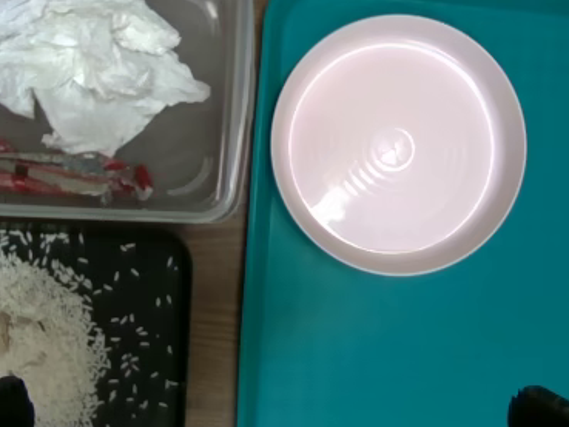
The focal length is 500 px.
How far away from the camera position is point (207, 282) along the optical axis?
1.208 feet

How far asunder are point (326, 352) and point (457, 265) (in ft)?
0.40

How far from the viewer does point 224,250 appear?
37.0 centimetres

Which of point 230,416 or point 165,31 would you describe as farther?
point 230,416

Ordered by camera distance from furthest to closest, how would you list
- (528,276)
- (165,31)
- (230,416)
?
1. (528,276)
2. (230,416)
3. (165,31)

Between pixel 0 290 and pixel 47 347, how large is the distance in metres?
0.05

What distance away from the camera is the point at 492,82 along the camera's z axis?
1.224ft

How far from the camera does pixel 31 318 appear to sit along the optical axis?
1.150ft

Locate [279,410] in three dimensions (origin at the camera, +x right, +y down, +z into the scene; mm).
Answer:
(-3, 148, 371)

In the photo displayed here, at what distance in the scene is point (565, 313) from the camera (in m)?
0.40

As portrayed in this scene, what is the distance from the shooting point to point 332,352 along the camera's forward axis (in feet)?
1.23

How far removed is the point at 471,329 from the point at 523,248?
0.07 meters

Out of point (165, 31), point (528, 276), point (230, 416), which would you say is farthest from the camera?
point (528, 276)

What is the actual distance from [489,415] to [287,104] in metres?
0.28

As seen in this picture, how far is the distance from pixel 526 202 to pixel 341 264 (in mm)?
154

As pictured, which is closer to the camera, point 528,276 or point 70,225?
point 70,225

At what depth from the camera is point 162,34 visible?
0.34 metres

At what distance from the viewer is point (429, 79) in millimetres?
382

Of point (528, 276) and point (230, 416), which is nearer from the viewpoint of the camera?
point (230, 416)

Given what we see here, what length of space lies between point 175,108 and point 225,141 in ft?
0.14

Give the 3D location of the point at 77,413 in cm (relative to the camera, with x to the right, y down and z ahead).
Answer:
(-15.1, 14.6, 35.6)

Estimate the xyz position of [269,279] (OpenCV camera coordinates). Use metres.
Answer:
(-0.012, 0.049, 0.372)

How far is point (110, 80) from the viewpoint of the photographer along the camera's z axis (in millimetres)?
333
